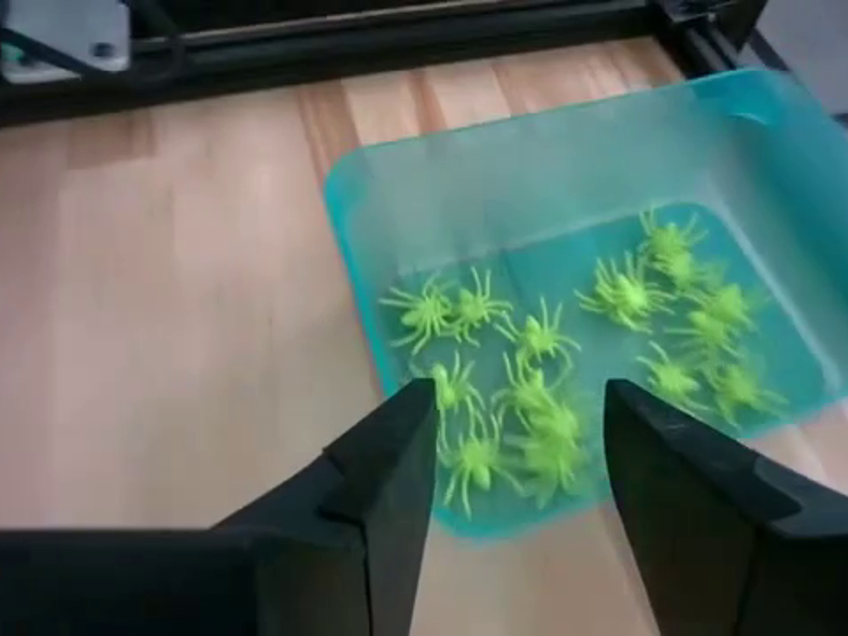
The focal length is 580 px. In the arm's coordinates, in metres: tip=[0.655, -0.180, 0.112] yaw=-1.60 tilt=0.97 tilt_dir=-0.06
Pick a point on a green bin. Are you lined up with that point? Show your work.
Green bin: pixel (836, 230)
Spot straight below the gripper: (495, 543)
Gap right in the image ≈ 0.126 m
Gap up in the image ≈ 0.103 m
Image right, in the arm's axes = (cos(yaw), sin(yaw)) = (cos(-1.60), sin(-1.60)) = (-0.029, -1.000)
Image up, in the arm's axes = (-sin(yaw), cos(yaw)) = (1.000, -0.029)
Move = gap right * image right + gap up * image up = 0.126 * (-0.029, -1.000) + 0.103 * (1.000, -0.029) = (0.099, -0.129) m
Target = tip + move = (0.655, -0.180) + (0.099, -0.129) = (0.754, -0.309) m
Distance to move = sqrt(0.099^2 + (-0.129)^2) = 0.163 m
Lined up (within 0.02 m)? 0.163 >= 0.02, so no
